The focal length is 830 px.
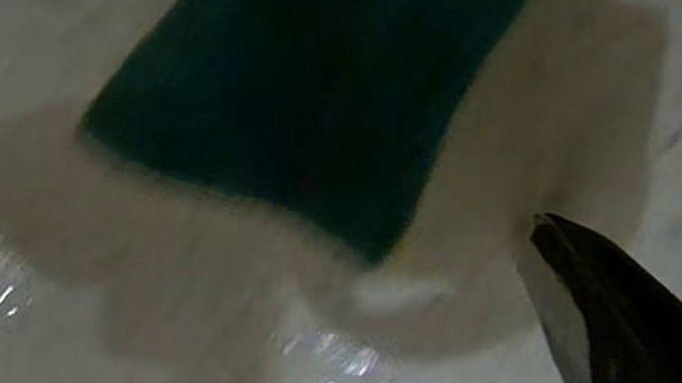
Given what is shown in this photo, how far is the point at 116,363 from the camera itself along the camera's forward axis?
0.437ft

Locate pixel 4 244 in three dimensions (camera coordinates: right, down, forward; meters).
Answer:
(-0.055, 0.008, 0.126)

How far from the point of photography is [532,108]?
0.132 m

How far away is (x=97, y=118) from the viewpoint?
0.391ft

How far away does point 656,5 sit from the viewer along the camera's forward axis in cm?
12.9

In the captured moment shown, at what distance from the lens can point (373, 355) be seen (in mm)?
137

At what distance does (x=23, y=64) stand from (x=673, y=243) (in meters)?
0.102

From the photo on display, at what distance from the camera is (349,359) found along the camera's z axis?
0.448 ft

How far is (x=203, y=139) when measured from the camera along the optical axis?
0.375 ft

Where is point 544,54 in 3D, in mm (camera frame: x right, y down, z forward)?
(28, -19, 130)

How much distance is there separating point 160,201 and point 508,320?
5.9cm

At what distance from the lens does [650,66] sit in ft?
0.429

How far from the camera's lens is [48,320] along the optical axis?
130 millimetres

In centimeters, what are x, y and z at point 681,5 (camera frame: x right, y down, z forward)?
(4.5, -2.5, 12.9)

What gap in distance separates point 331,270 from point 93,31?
5.2 centimetres

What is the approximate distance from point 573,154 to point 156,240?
0.064 meters

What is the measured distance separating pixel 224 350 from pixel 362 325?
0.023m
